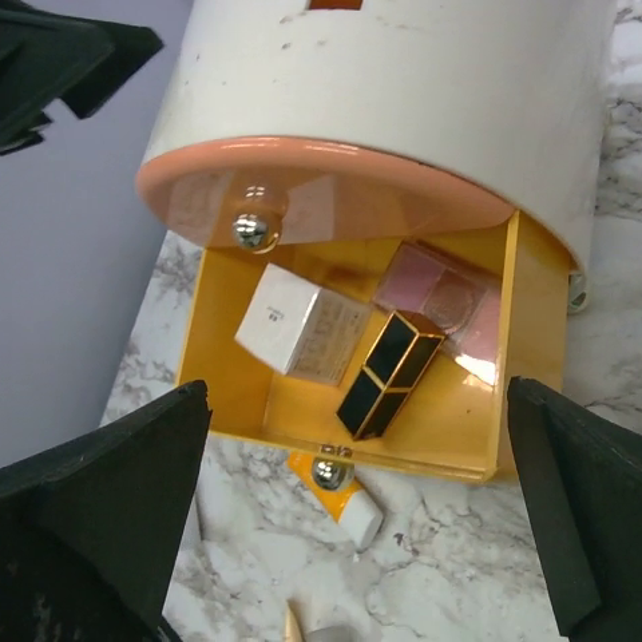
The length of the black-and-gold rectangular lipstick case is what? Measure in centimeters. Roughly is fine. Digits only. 8
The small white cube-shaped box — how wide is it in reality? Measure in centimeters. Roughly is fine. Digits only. 7
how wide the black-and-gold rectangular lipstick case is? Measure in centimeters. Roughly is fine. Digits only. 3
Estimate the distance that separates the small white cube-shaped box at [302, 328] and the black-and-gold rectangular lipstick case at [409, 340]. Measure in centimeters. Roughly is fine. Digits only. 7
